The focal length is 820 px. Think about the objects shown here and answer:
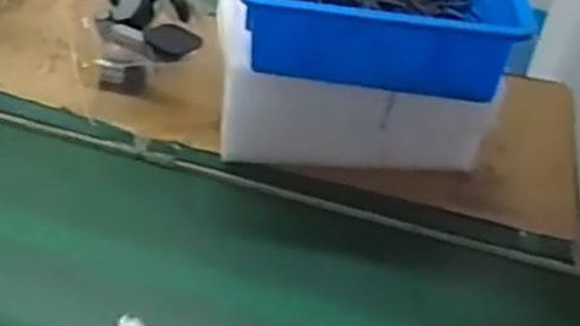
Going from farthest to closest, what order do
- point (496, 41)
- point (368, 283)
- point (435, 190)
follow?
1. point (435, 190)
2. point (368, 283)
3. point (496, 41)

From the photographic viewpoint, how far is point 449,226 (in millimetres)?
951

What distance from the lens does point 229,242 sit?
90.4cm

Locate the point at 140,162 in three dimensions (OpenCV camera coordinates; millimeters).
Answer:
(-172, 0, 927)

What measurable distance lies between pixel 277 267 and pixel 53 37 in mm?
479

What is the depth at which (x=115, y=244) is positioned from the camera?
3.040ft

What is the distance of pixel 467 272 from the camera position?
810 millimetres

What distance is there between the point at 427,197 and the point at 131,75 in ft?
1.290

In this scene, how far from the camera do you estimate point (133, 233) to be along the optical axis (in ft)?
3.027

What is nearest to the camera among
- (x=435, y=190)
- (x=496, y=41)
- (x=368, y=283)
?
(x=496, y=41)

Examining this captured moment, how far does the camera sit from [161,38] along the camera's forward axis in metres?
0.951

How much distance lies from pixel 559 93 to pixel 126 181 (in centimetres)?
56.4

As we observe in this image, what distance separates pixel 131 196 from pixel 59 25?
350mm

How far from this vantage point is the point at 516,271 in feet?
2.592

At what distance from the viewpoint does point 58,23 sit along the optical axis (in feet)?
3.730

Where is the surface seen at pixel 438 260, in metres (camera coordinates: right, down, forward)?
(0.142, 0.094, 0.823)

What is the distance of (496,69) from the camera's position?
2.606 ft

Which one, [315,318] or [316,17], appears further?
[315,318]

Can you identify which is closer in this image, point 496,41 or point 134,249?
point 496,41

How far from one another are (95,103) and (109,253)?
0.603 feet

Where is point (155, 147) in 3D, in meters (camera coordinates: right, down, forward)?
(-0.157, -0.018, 0.938)

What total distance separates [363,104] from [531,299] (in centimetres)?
25.1

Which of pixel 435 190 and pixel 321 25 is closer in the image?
pixel 321 25
